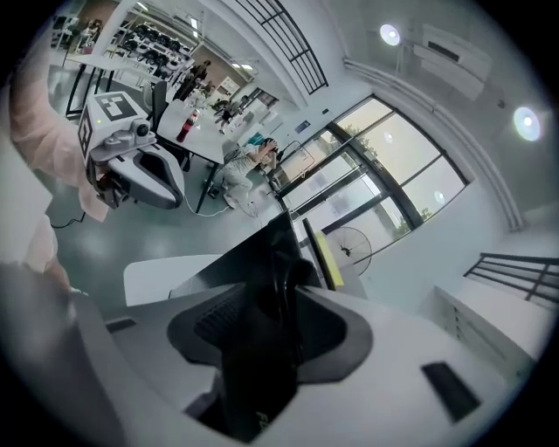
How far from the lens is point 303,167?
11.506 feet

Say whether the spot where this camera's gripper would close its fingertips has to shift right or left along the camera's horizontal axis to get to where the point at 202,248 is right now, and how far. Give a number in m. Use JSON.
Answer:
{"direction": "left", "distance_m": 0.746}

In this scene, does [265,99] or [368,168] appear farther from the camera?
[265,99]

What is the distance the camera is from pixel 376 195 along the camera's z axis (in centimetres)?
246.9

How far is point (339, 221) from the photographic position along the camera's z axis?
2.91 meters

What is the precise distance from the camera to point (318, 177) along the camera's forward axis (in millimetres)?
3300

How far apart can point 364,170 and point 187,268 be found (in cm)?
359.4

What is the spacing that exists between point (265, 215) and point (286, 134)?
8.863 ft

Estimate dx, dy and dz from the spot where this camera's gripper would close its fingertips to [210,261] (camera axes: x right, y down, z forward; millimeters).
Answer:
(-276, 128, 447)

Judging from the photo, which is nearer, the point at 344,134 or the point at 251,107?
the point at 344,134

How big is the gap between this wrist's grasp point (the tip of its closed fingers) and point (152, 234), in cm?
136.3

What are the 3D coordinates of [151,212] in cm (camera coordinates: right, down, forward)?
(-118.2, -8.9, 102.0)

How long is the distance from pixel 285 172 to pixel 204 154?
10.344 feet

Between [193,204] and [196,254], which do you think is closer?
[196,254]

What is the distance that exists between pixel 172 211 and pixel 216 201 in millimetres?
720

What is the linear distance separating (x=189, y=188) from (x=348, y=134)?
3.82 metres

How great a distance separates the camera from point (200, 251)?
1.27m

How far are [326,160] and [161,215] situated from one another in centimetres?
363.9

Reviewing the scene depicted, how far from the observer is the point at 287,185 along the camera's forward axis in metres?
3.74

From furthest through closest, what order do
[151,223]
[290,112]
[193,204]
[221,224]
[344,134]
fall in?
[290,112] > [344,134] > [221,224] > [193,204] > [151,223]

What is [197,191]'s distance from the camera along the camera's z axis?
1.67 m

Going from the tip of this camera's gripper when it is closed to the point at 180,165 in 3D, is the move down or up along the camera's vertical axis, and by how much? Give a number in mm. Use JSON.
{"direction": "up", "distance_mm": 585}

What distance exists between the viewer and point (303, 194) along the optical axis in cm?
351.1

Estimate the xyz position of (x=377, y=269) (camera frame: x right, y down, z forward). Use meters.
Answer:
(2.136, 0.969, 2.169)

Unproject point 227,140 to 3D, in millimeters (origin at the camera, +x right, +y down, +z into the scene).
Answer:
(-1532, -2793, 3963)

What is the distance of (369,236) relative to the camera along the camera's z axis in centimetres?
249.3

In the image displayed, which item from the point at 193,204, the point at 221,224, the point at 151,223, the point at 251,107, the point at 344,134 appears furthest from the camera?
the point at 251,107
